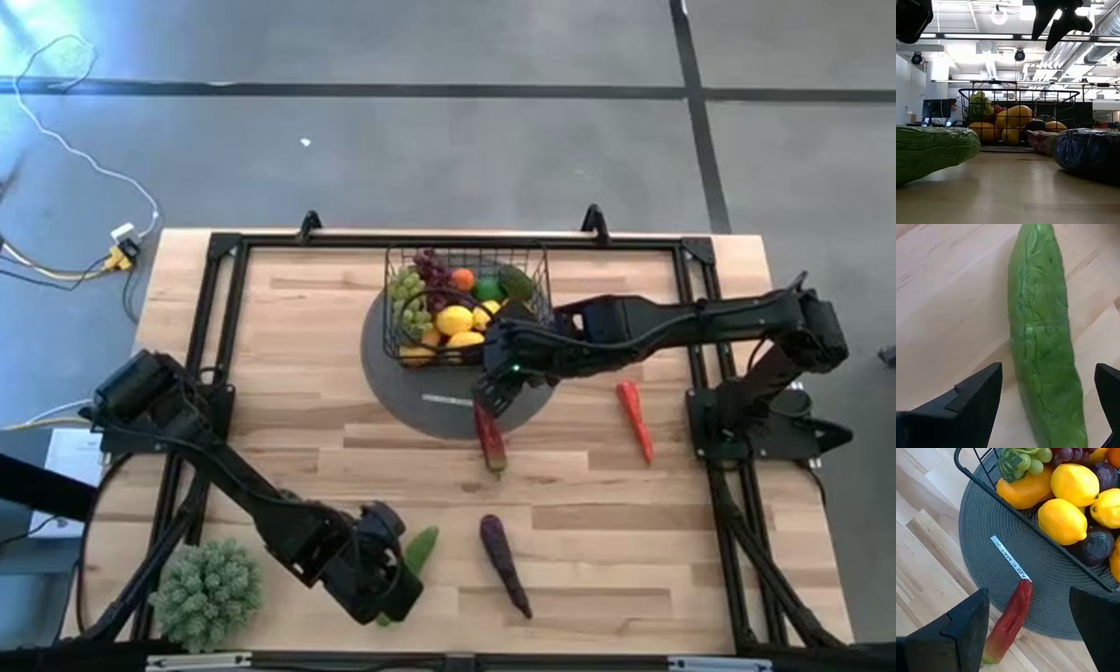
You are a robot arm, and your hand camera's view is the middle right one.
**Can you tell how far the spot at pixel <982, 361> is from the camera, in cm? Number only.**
13.0

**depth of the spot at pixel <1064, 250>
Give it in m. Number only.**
0.141

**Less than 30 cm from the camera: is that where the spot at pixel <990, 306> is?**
Yes.

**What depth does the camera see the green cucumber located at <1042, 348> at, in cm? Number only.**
10.5

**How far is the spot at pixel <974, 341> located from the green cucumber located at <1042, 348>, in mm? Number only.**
45

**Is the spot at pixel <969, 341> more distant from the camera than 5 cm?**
Yes.

